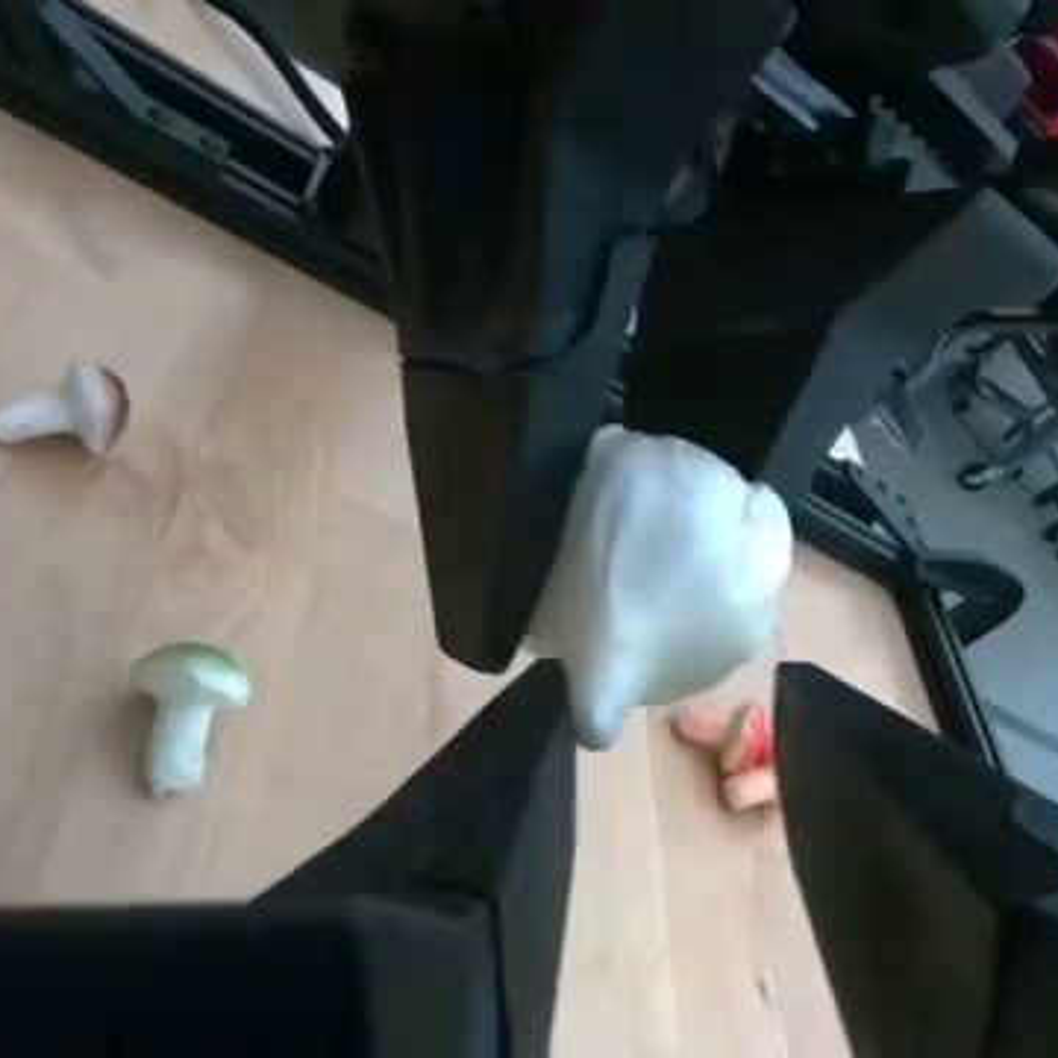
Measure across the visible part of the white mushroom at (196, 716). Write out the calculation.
Physical span ≈ 3.5 cm
Edge pixels: (187, 641), (204, 778)
Span in pixels = sqrt((204 - 187)^2 + (778 - 641)^2) = 138 px
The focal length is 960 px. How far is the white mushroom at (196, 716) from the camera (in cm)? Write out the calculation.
Depth = focal length * physical span / span in pixels = 960 * 3.5 / 138 = 24.3 cm
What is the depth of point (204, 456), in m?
0.313
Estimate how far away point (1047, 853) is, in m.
0.065
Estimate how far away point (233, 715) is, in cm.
26.5
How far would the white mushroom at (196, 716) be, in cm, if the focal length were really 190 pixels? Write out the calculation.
Depth = focal length * physical span / span in pixels = 190 * 3.5 / 138 = 4.8 cm
